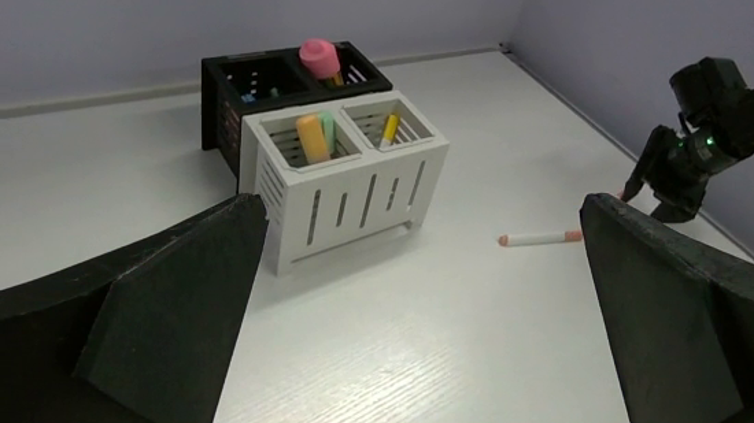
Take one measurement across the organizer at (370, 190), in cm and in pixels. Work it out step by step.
Real size ~ 15.2 cm
Opposite edges: (321, 103), (369, 235)
Size in pixels = sqrt((369 - 321)**2 + (235 - 103)**2) = 140 px
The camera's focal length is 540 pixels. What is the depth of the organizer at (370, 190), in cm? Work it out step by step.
Depth = focal length * real size / size in pixels = 540 * 15.2 / 140 = 58.6 cm
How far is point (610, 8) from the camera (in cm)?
94.9
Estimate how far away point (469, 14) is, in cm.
103.3
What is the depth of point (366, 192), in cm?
54.5
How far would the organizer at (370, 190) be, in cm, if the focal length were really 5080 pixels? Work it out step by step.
Depth = focal length * real size / size in pixels = 5080 * 15.2 / 140 = 551.5 cm
